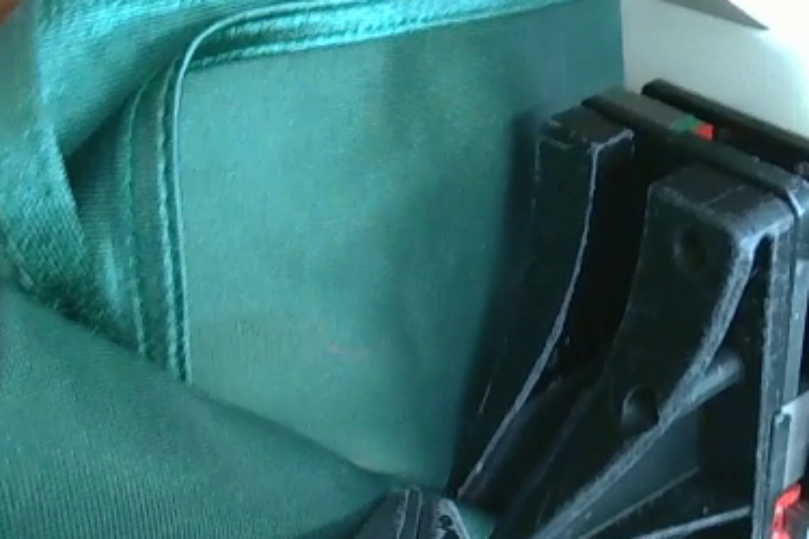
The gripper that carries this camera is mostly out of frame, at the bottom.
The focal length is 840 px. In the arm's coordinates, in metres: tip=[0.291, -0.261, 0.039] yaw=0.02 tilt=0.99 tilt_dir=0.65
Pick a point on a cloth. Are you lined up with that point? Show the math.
Cloth: at (152, 311)
Going straight down, the gripper lands at: (306, 471)
Offset right in the picture ~ -0.033 m
Offset up in the picture ~ 0.041 m
Picture right, in the arm's axes = (cos(yaw), sin(yaw)) = (cos(0.02), sin(0.02)) = (1.000, 0.020)
Picture up, in the arm's axes = (-sin(yaw), cos(yaw)) = (-0.020, 1.000)
Move = offset right * picture right + offset up * picture up = -0.033 * (1.000, 0.020) + 0.041 * (-0.020, 1.000) = (-0.034, 0.040) m
Goal = tip + move = (0.291, -0.261) + (-0.034, 0.040) = (0.257, -0.221) m
Length of the move = sqrt((-0.034)**2 + 0.040**2) = 0.052 m
Lined up (within 0.02 m)? 0.052 >= 0.02, so no
